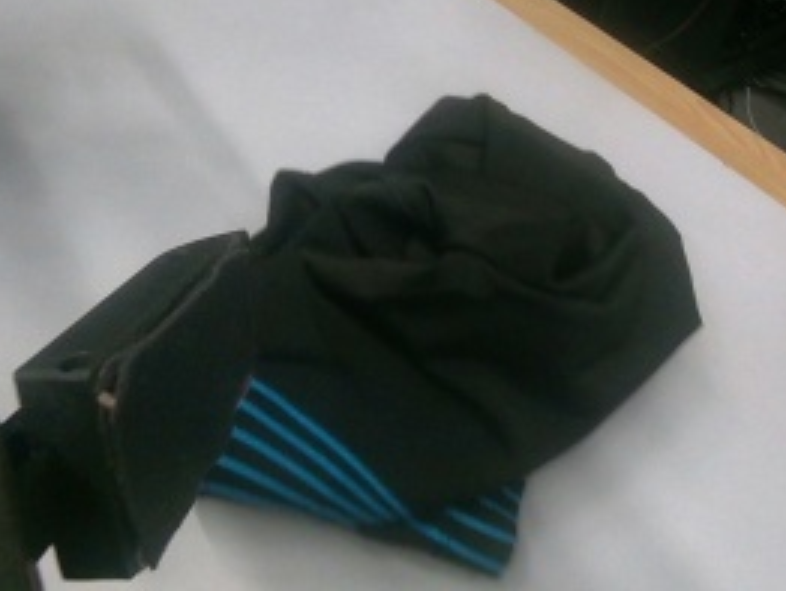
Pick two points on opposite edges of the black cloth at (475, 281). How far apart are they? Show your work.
Actual size ≈ 18.6 cm
Opposite edges: (403, 537), (521, 119)
Apparent size = √((521 − 403)² + (537 − 119)²) = 434 px
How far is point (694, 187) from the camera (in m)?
0.42
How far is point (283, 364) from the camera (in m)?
0.22
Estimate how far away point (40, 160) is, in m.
0.34
